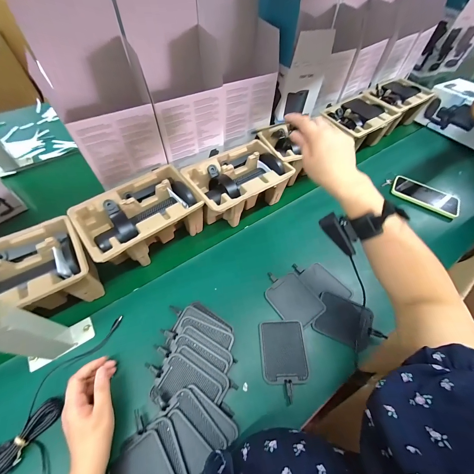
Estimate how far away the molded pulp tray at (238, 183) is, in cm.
54.6
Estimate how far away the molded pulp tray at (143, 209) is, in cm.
48.1
